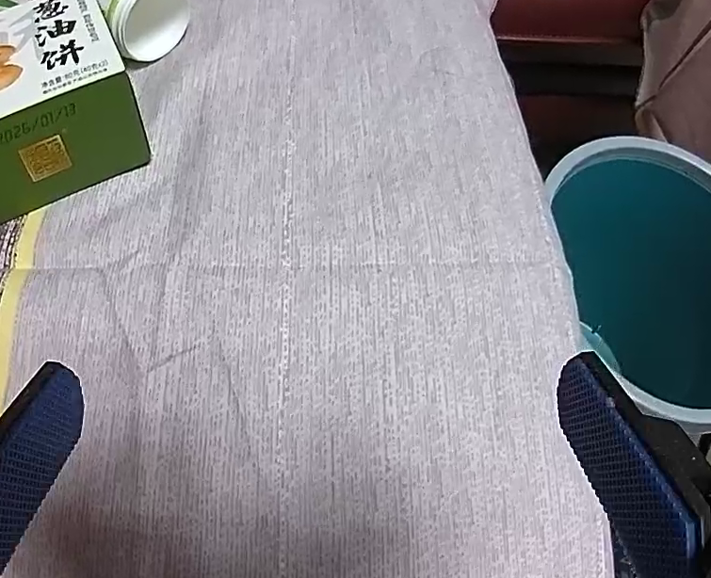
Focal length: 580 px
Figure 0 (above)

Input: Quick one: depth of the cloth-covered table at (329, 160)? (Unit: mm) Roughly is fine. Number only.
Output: 291
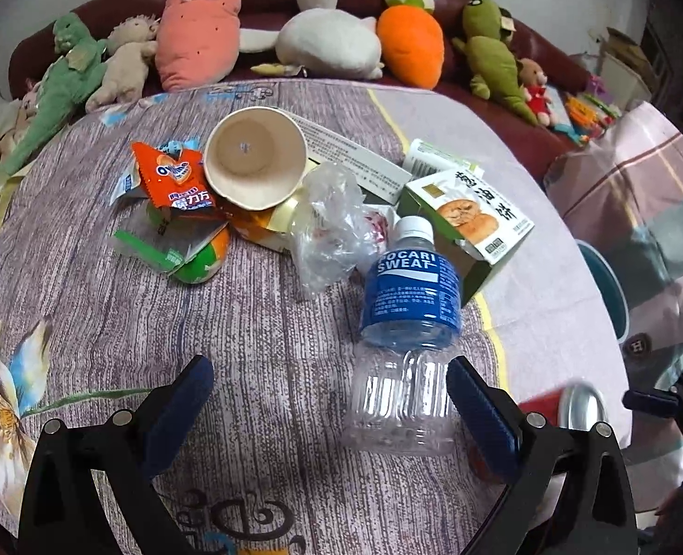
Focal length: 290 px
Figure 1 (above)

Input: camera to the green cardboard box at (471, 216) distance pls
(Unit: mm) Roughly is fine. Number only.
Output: 208
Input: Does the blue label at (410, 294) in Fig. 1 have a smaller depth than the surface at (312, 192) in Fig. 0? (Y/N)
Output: Y.
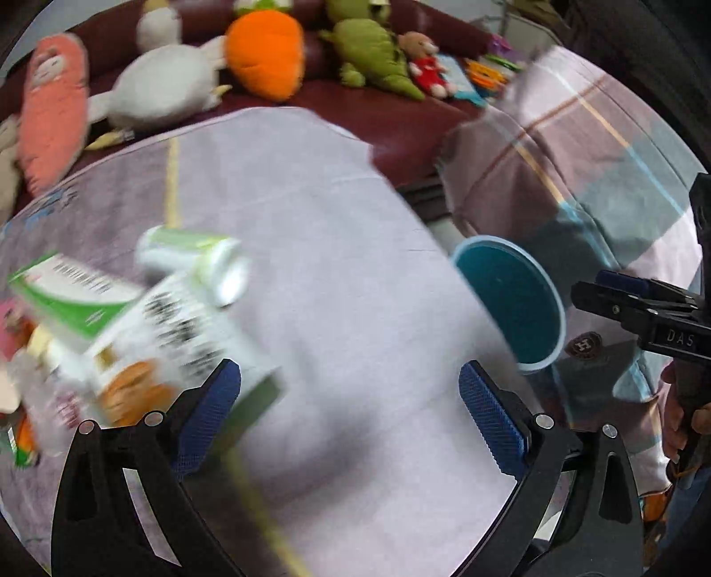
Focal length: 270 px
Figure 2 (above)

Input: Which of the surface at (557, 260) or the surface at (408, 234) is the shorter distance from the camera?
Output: surface at (408, 234)
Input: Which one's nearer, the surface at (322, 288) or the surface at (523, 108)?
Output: surface at (322, 288)
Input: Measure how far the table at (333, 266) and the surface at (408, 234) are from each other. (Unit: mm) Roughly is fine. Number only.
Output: 96
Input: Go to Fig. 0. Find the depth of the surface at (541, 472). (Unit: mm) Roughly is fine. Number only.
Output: 227
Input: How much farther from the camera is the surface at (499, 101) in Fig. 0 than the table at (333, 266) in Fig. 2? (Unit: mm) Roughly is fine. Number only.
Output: 80
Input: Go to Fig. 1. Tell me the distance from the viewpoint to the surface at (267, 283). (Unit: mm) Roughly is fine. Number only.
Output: 220
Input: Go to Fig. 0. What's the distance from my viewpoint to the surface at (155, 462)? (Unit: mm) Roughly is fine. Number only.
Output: 210
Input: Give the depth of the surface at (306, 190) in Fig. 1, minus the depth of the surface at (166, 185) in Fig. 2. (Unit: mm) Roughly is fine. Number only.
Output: -71
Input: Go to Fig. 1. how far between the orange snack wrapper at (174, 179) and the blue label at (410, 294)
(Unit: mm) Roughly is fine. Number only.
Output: 168
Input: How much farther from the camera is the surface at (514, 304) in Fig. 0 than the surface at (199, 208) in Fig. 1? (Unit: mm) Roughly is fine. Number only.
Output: 90
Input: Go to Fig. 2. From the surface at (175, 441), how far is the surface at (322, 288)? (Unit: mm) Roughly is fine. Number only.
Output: 183
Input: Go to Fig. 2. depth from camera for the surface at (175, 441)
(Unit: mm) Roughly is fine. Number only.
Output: 57
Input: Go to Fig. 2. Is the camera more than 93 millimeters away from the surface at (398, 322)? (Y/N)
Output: Y.
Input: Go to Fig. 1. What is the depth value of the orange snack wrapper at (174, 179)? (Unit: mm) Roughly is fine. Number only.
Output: 160
